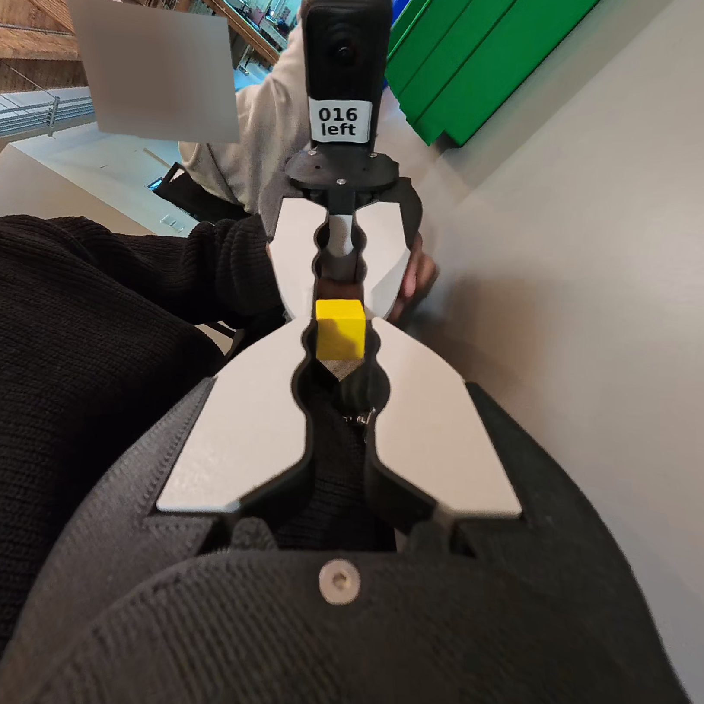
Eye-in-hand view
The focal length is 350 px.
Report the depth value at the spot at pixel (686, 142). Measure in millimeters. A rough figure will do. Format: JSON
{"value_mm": 149}
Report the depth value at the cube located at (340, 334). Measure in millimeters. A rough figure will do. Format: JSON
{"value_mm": 142}
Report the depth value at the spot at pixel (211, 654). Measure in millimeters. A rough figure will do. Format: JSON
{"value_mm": 44}
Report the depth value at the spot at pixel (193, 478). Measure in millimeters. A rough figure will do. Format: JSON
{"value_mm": 69}
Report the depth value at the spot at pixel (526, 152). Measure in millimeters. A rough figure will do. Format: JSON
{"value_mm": 240}
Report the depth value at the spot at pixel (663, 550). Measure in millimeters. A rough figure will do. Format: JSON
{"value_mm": 97}
